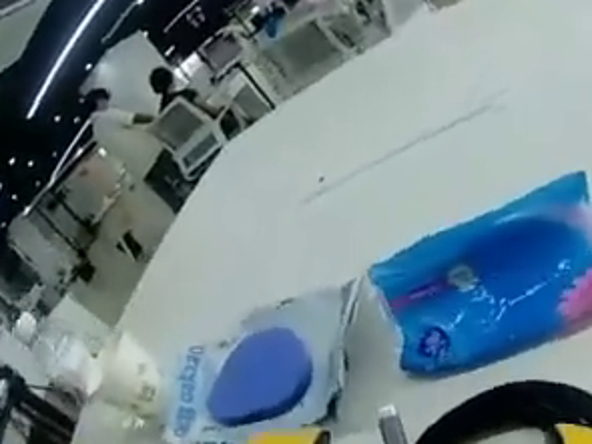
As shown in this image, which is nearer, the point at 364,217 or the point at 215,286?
the point at 364,217

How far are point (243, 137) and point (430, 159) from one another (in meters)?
0.797

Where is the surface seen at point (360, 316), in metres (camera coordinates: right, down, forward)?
(0.044, 0.066, 0.292)

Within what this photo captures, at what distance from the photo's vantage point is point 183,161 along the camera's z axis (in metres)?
3.142

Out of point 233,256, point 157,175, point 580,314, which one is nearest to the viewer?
point 580,314

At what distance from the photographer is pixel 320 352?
0.908 ft

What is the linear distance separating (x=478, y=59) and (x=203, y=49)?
11.744 ft

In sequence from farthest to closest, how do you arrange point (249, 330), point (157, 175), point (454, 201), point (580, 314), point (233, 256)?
point (157, 175)
point (233, 256)
point (249, 330)
point (454, 201)
point (580, 314)

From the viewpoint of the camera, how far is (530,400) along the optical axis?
0.503 ft

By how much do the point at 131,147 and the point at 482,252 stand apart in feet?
12.080

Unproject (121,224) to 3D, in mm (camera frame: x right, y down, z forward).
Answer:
(-2161, -13, 4885)

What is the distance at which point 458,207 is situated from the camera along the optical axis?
0.986 ft

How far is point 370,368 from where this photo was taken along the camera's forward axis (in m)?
0.250

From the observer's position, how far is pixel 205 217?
0.793m

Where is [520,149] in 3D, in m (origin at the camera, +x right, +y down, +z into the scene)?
(0.173, -0.060, 0.298)

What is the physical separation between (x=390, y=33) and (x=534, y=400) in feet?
5.992

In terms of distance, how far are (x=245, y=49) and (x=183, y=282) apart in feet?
10.900

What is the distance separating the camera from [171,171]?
355.8 centimetres

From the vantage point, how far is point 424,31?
78.8cm

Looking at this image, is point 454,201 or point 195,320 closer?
point 454,201

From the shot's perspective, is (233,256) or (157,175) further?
(157,175)

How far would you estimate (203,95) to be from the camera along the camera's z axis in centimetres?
335.3

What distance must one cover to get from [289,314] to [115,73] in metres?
5.418
